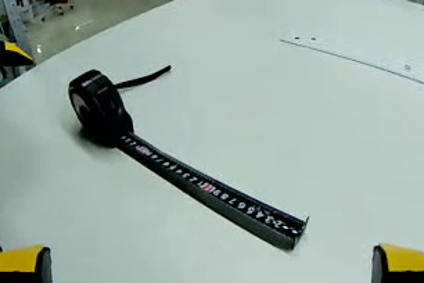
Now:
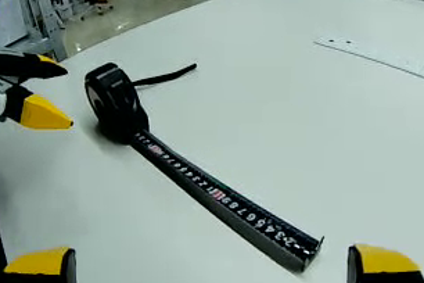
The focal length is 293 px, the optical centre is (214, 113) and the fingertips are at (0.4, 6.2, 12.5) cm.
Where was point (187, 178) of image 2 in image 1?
[177, 175]
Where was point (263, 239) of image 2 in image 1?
[255, 223]
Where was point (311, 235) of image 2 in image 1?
[297, 216]
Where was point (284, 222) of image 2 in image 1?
[272, 208]
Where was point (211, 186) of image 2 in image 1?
[201, 181]
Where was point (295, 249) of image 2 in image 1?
[284, 229]
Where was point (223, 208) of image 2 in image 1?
[215, 200]
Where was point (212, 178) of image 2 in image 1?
[201, 173]
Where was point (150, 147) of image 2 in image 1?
[137, 149]
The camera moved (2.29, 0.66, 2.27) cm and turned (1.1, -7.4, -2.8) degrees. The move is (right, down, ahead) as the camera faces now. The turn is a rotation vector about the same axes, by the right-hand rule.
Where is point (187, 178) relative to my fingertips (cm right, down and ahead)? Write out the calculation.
Same point in image 1: (177, 175)
Lens distortion: small
Corrected for the turn = (177, 175) rotated by (-1.1, 7.4, 2.8) degrees = (212, 179)
Disparity in x = 212 - 187 = 25 px
Pixels from centre = 212 - 214 = -2 px
Depth = (focal length * move right - pixels from centre * move ahead) / disparity = (293 * 2.29 - (-2) * 2.27) / 25 = (670.97 - (-4.54)) / 25 = 675.51 / 25 = 27.0 cm
Right of the camera = (x - centre x) * depth / focal length = (187 - 214) * 27.0 / 293 = -2.5 cm
Down from the camera = (y - centre y) * depth / focal length = (178 - 113) * 27.0 / 293 = 6.0 cm
Offset = (right, down, depth) - fingertips = (-2.5, 6.0, 27.0) - (0.4, 6.2, 12.5) = (-2.9, -0.2, 14.5) cm
Would the fingertips close on that exact spot? no
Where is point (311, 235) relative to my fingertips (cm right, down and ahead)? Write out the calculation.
Same point in image 1: (297, 216)
Lens distortion: too large to triangulate
Estimated depth: about 21.5 cm
Right of the camera: about 7.9 cm
Down from the camera: about 9.9 cm
Offset = (right, down, depth) - fingertips = (7.9, 9.9, 21.5) - (0.4, 6.2, 12.5) = (7.5, 3.7, 9.0) cm
Would the fingertips close on that exact spot? no
